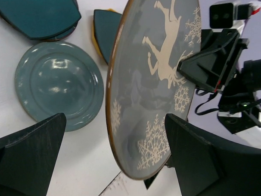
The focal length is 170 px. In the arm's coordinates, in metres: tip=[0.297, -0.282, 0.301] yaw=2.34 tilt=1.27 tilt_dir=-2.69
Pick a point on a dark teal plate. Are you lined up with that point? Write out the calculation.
Dark teal plate: at (32, 10)
Spot straight below the gripper: (115, 116)
Error right in the image ≈ -0.027 m
Error up in the image ≈ 0.250 m
Image right, in the arm's axes = (cos(yaw), sin(yaw)) = (cos(2.34), sin(2.34)) = (-0.696, 0.718)
Image up, in the arm's axes = (-sin(yaw), cos(yaw)) = (-0.718, -0.696)
Move = error right * image right + error up * image up = -0.027 * (-0.696, 0.718) + 0.250 * (-0.718, -0.696) = (-0.161, -0.193) m
Target = tip + move = (0.297, -0.282) + (-0.161, -0.193) = (0.136, -0.475) m
Length of the move = sqrt((-0.161)^2 + (-0.193)^2) = 0.251 m
Lined up (within 0.02 m)? 0.251 >= 0.02, so no
